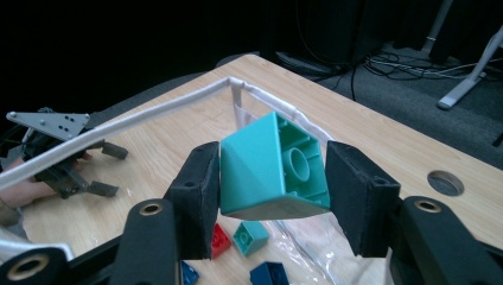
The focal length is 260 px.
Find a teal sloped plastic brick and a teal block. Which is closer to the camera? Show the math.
Teal sloped plastic brick: at (273, 181), depth ≈ 8.0 cm
Teal block: at (250, 236), depth ≈ 33.0 cm
Compare the depths: 8.0 < 33.0
Closer to the camera: teal sloped plastic brick
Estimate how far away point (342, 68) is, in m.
1.78
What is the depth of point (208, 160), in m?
0.08
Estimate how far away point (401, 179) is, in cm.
40.4
